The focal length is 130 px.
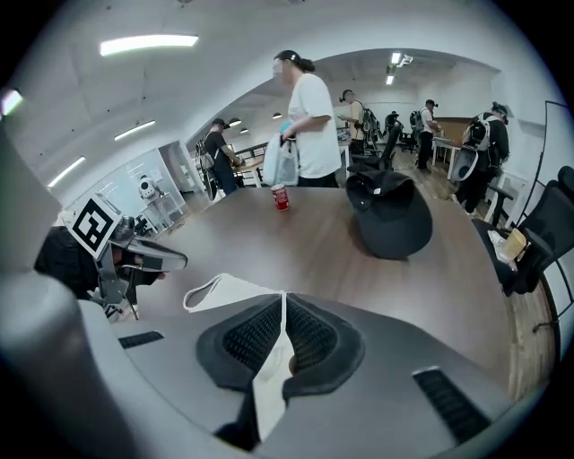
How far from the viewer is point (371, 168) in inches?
57.71

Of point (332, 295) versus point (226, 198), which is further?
point (226, 198)

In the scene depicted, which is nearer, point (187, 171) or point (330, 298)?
point (330, 298)

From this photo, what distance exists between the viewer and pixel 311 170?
33.30 inches

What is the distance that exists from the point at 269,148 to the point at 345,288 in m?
0.958

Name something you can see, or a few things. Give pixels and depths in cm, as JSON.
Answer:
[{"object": "bag", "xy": [224, 292], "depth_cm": 25.5}]

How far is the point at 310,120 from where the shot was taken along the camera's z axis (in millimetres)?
667

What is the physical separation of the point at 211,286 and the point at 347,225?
1.248 ft

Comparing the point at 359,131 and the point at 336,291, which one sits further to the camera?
the point at 359,131

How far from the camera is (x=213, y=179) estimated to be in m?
1.873

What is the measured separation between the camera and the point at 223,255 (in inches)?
14.44

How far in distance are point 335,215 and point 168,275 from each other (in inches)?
22.49

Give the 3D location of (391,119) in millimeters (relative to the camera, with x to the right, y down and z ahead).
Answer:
(1161, -1183, 1026)

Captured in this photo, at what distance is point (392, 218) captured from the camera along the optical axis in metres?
0.281

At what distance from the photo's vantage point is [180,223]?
111.20 inches

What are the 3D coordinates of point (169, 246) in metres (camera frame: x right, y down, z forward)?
(-0.535, 0.090, 0.496)

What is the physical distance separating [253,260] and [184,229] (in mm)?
508

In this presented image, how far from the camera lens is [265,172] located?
917mm
